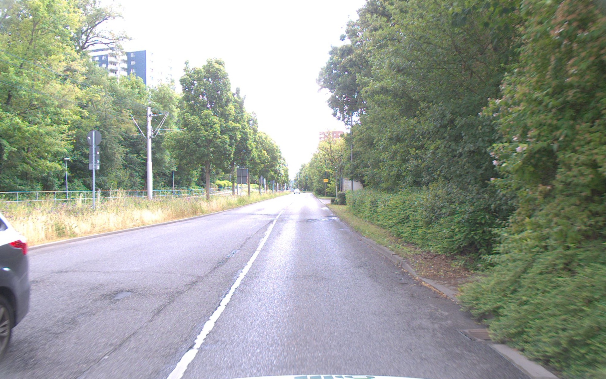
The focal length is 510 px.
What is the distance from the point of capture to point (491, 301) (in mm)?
6137

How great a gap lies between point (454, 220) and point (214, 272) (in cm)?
469

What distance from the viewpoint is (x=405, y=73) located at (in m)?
10.6

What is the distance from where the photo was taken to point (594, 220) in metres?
5.51

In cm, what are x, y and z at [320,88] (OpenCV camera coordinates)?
(74, -549, 3014)

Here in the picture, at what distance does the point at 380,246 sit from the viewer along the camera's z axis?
1332cm

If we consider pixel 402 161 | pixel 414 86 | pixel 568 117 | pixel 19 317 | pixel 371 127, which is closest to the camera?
pixel 19 317

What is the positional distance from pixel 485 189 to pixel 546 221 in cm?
389

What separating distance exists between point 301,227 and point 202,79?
19283mm

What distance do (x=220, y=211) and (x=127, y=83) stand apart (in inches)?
1996

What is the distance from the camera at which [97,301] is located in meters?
6.98

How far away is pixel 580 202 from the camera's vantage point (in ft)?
18.2

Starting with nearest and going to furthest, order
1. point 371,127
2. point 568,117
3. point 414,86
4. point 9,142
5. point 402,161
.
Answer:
point 568,117, point 414,86, point 402,161, point 371,127, point 9,142

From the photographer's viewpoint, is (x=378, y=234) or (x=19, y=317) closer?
(x=19, y=317)

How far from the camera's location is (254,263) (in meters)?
10.7

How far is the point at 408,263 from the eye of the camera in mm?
10173

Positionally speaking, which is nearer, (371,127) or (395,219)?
(395,219)

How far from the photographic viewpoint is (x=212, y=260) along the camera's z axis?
36.1 ft

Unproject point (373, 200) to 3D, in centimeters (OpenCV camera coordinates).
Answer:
(257, 54, 1991)

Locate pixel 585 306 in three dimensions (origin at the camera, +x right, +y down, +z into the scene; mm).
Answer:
(2409, 995, 4431)

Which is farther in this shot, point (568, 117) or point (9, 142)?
point (9, 142)

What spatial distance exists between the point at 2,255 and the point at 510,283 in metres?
5.28

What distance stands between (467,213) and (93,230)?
11.9 meters
